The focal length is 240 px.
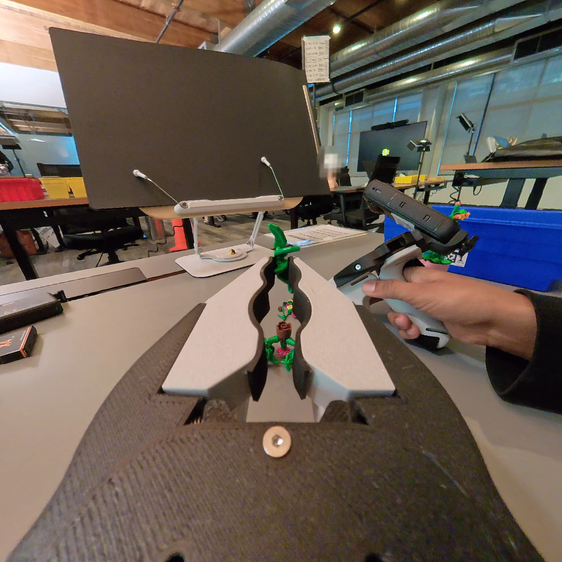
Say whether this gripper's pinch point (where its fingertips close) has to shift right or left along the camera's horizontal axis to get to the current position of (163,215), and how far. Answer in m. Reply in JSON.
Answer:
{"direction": "left", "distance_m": 0.206}

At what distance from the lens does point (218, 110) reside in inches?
17.84

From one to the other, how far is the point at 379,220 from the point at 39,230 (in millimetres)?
4329

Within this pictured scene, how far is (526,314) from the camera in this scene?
0.628 feet

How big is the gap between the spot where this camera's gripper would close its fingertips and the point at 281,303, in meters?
0.224

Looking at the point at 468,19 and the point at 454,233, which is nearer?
the point at 454,233

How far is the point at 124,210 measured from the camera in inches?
61.79

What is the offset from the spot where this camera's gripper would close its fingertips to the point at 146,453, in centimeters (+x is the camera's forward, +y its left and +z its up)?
(-10.5, 2.7, -5.0)

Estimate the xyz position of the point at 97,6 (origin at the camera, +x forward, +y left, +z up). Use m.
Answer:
(3.591, 2.802, 4.188)

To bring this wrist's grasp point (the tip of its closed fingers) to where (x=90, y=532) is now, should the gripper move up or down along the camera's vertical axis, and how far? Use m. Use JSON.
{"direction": "down", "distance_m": 0.056}

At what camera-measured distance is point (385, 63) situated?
15.087 ft

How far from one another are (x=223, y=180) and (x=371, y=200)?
0.957 feet

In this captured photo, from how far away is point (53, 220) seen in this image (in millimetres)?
1355

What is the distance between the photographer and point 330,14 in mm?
3843

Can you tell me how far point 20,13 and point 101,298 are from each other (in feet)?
22.124

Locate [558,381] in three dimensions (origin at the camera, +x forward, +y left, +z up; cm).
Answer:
(17.6, -20.7, -7.5)

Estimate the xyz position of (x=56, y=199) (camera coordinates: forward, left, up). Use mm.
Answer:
(1242, 1184, 431)

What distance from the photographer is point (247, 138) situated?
47.5 centimetres

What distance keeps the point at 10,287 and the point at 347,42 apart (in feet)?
21.677

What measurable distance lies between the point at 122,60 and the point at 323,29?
5.693 metres

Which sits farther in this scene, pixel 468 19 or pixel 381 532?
pixel 468 19

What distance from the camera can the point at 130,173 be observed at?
0.391 m

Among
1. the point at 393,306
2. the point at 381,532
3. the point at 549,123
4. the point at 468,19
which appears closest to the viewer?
the point at 381,532

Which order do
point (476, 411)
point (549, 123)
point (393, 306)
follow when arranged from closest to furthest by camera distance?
point (476, 411) → point (393, 306) → point (549, 123)

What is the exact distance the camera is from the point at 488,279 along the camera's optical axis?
1.388 feet

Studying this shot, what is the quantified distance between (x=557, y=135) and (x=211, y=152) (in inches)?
282.83

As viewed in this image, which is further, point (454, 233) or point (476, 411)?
point (454, 233)
